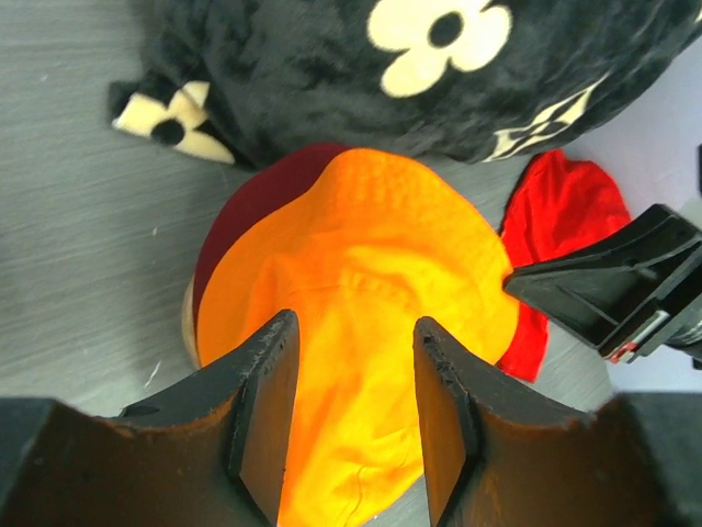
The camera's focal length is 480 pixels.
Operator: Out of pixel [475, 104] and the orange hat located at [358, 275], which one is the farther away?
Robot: Pixel [475, 104].
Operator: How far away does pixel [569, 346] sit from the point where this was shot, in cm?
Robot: Approx. 75.3 cm.
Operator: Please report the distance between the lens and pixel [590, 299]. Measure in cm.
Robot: Approx. 32.3 cm.
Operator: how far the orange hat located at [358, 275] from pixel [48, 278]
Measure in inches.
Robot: Approx. 11.1 in.
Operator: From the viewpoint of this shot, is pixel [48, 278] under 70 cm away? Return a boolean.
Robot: True
